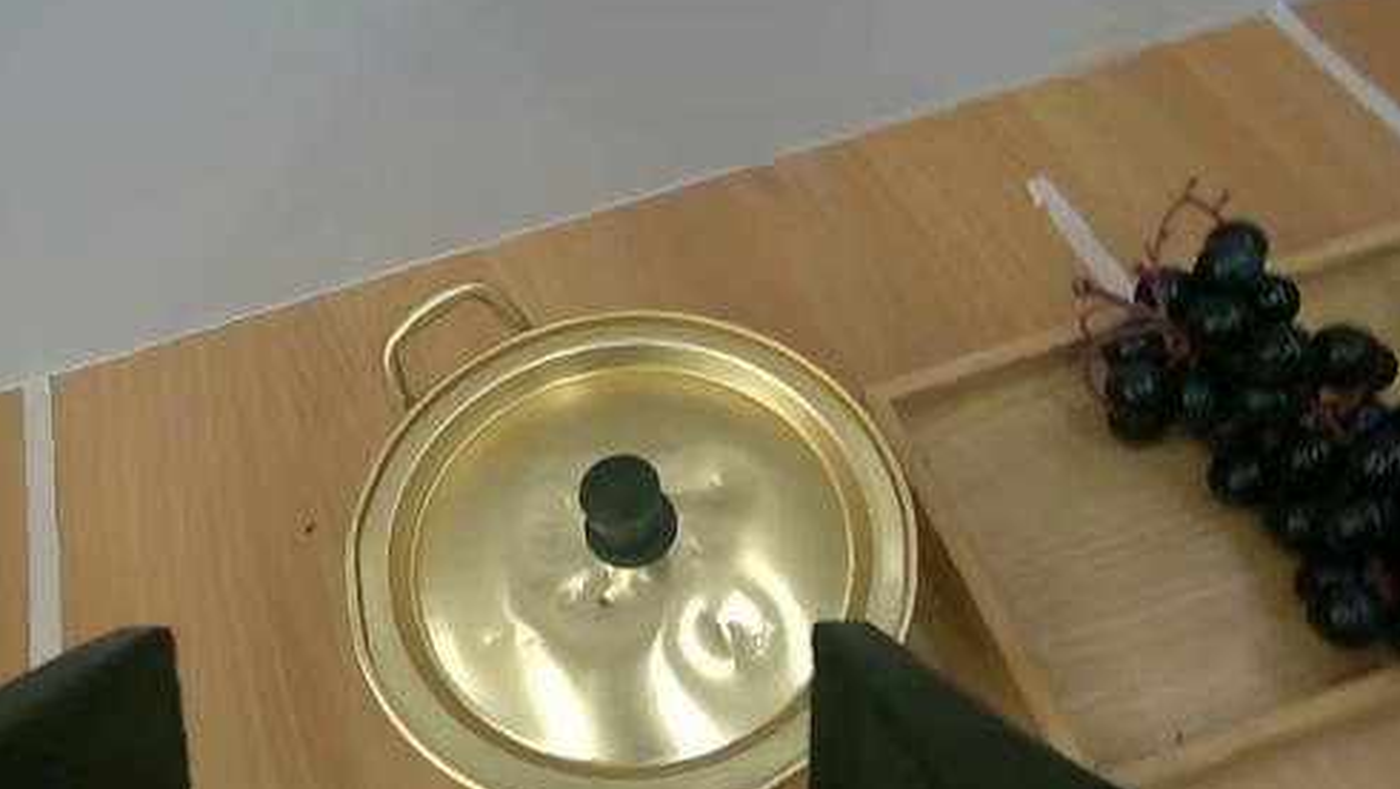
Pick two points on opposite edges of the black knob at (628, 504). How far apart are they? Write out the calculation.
Real span ≈ 3.4 cm
Edges: (628, 455), (628, 567)
Span in pixels = 567 - 455 = 112 px
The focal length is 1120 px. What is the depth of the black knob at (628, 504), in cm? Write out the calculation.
Distance from the camera = focal length * real span / span in pixels = 1120 * 3.4 / 112 = 34.0 cm
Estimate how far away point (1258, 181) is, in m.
0.48
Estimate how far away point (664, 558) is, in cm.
32.5
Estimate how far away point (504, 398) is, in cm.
37.0
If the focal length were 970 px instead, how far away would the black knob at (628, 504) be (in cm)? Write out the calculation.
Distance from the camera = focal length * real span / span in pixels = 970 * 3.4 / 112 = 29.4 cm
